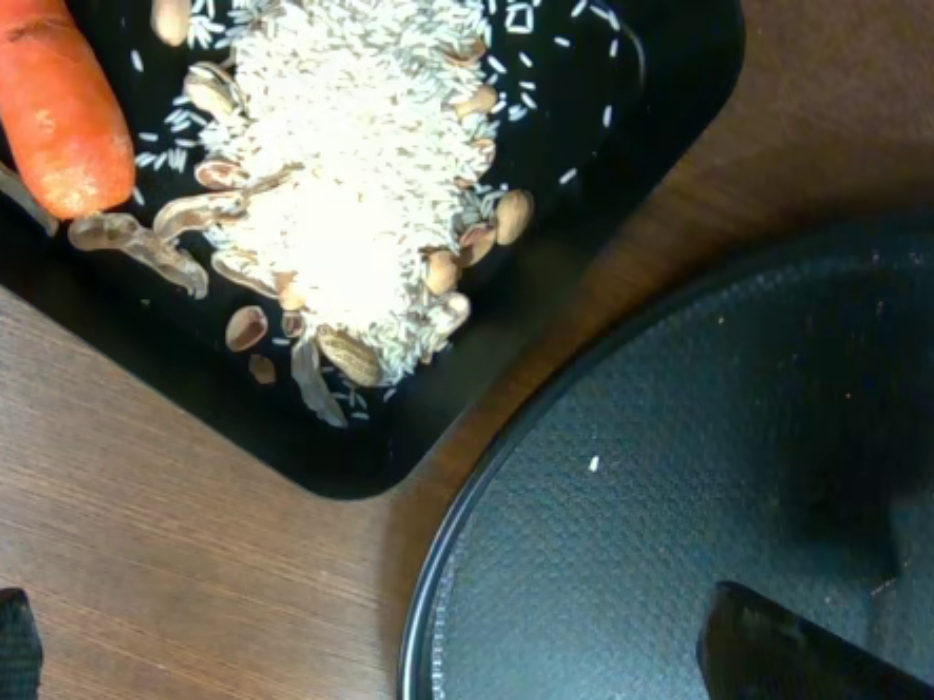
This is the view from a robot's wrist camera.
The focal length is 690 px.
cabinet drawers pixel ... no cabinet drawers in view
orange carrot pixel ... (45, 95)
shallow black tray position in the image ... (585, 251)
